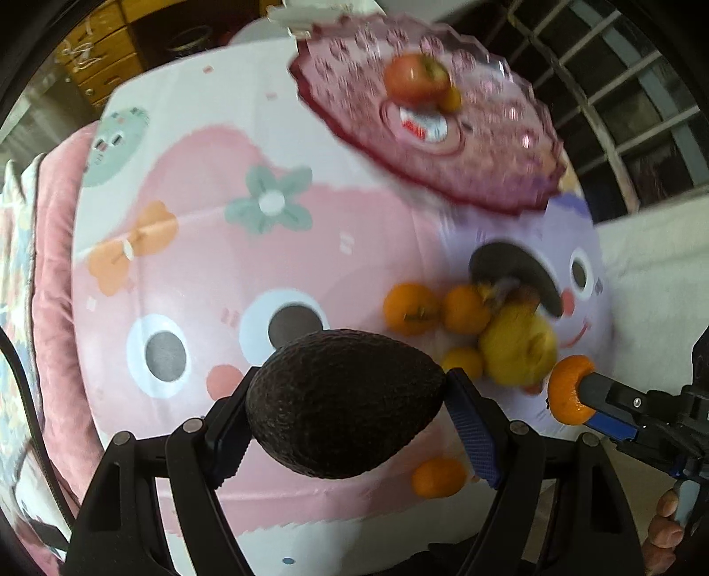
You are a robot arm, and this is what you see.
How far is the surface at column 261, row 214 from where the picture was taken in millimetres?
201

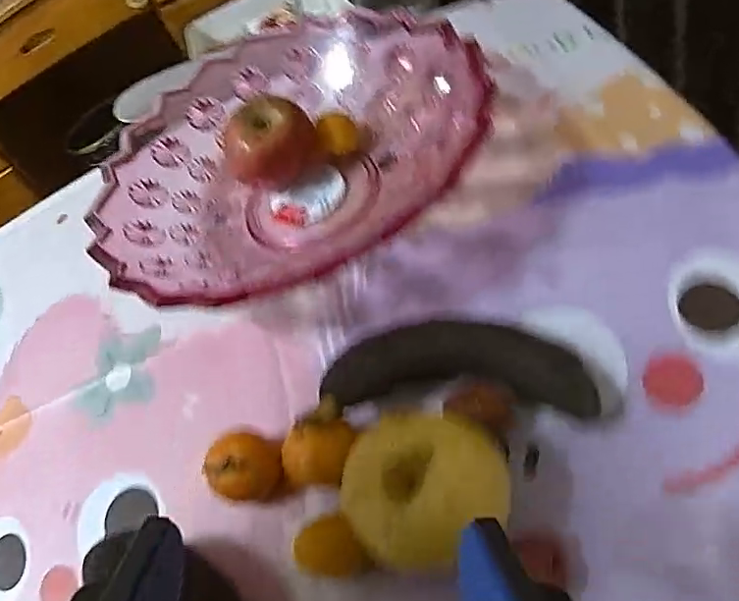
How far is the surface at column 364, row 42 from where the picture was taken in millimetres?
423

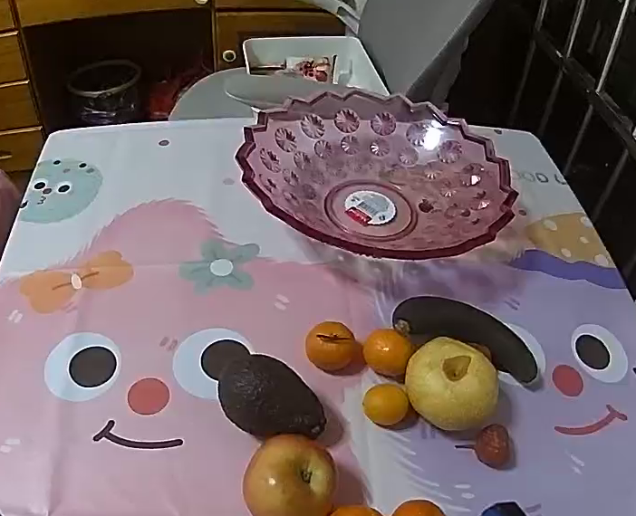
How far is the surface at column 197, row 363 from where the picture was taken in millimetres?
441

